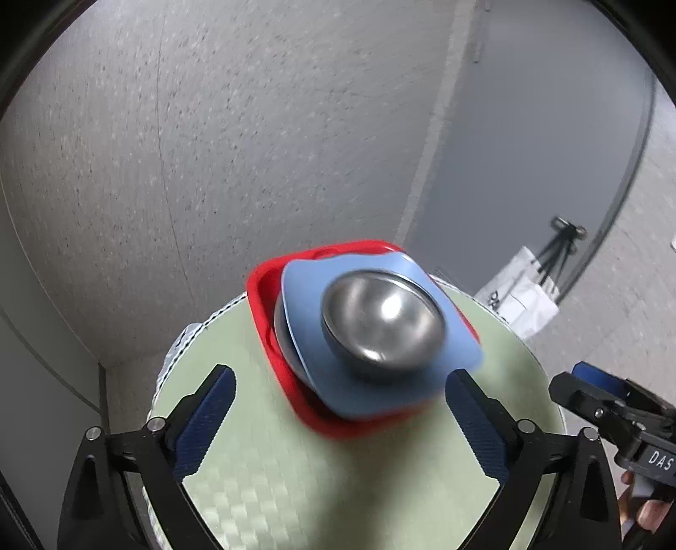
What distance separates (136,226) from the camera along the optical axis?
1.968ft

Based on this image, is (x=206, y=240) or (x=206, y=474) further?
(x=206, y=240)

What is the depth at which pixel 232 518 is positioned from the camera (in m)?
0.16

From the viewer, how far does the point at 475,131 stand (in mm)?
802

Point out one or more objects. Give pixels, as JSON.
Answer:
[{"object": "round bowl", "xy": [382, 324]}, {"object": "red square tray", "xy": [271, 322]}, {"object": "blue square plate", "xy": [380, 394]}]

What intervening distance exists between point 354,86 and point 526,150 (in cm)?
62.2

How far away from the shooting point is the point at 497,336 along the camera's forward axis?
375mm

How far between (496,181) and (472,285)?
0.45 meters

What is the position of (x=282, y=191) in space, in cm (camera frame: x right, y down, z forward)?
(-16.9, -33.8, 79.9)

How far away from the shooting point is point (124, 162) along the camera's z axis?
454 mm

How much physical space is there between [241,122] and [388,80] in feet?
1.60

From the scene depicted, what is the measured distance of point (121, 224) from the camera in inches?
22.11

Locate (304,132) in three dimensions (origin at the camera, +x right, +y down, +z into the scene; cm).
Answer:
(-9.2, -48.5, 67.8)

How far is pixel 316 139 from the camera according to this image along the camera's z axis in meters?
0.71

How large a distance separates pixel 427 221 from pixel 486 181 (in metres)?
0.38

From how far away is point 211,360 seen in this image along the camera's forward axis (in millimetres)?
268

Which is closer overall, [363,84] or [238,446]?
[238,446]

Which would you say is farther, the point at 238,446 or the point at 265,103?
the point at 265,103
